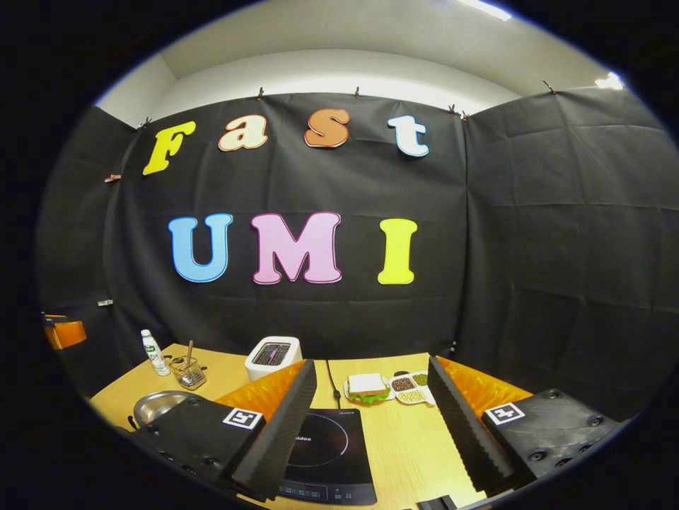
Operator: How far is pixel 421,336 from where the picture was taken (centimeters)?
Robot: 101.8 centimeters
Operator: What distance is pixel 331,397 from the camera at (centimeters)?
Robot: 55.7 centimeters
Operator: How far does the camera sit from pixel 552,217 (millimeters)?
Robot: 562 millimeters
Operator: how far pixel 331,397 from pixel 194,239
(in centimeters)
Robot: 88.0 centimeters
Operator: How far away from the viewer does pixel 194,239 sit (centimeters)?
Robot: 86.1 centimeters
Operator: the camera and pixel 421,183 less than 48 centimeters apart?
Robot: no
